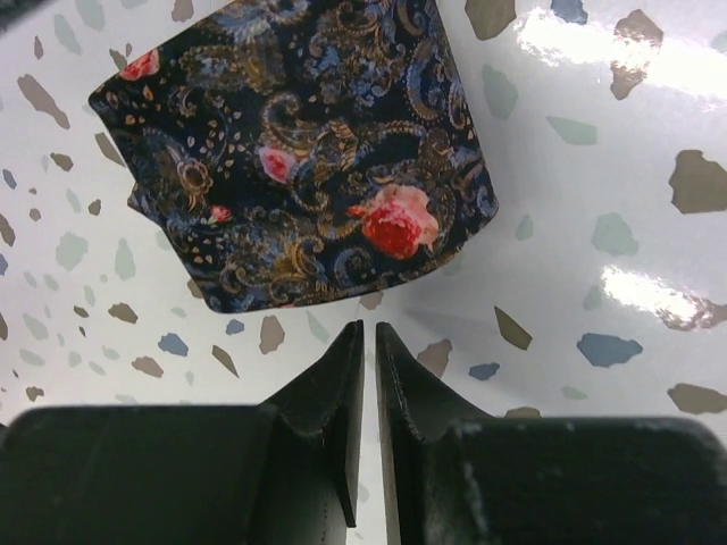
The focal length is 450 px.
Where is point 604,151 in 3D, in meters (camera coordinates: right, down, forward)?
(0.066, -0.036, 0.126)

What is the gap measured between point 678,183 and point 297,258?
0.106 meters

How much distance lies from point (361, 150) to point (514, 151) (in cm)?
5.8

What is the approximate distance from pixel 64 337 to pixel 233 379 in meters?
0.115

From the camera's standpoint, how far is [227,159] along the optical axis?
0.320ft

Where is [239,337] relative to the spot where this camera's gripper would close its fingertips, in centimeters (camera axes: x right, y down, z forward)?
(-5.8, 0.8, 5.1)

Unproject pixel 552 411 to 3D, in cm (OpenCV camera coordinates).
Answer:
(6.4, 4.7, 15.8)

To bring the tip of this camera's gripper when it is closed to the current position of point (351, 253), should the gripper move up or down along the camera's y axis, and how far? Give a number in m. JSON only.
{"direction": "up", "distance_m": 0.024}

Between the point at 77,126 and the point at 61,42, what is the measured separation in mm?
32

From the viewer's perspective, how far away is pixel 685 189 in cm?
12.2

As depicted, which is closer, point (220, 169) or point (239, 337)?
point (220, 169)

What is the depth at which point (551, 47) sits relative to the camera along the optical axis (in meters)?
0.121

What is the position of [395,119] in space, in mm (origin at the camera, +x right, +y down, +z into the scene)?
(5, -35, 98)

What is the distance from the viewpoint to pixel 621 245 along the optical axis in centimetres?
13.2

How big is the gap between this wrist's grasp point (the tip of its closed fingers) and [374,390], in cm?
4.4

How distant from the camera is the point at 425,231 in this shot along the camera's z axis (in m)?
0.109

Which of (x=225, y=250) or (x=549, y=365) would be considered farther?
(x=549, y=365)

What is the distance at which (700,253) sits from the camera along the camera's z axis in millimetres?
126

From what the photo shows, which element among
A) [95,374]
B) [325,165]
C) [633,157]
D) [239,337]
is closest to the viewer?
[325,165]

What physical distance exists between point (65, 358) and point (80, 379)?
15 mm

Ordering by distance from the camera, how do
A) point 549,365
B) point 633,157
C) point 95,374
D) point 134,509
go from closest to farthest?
1. point 134,509
2. point 633,157
3. point 549,365
4. point 95,374

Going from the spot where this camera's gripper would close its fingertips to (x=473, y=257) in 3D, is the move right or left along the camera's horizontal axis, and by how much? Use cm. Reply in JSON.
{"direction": "right", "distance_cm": 3.5}

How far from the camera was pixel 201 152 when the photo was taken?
9.8 cm

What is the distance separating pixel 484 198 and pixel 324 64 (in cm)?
5.3

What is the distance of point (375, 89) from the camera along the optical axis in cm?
9.4

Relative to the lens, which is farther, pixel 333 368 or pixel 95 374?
pixel 95 374

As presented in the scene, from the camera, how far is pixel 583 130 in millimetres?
126
